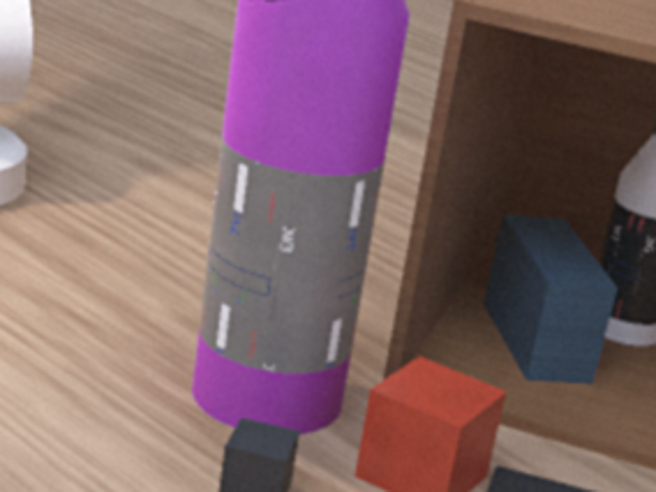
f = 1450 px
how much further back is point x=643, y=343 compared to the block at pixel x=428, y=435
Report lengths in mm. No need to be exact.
224 millimetres.

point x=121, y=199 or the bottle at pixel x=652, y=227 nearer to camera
The bottle at pixel x=652, y=227.

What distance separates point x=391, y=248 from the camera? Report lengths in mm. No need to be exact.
1078 millimetres.

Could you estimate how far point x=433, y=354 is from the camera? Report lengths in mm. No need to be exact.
904 millimetres.

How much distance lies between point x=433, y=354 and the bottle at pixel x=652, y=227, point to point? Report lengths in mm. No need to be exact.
166 millimetres.

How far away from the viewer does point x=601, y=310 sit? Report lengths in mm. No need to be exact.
877 millimetres.

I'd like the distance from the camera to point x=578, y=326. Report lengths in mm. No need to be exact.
879 millimetres.

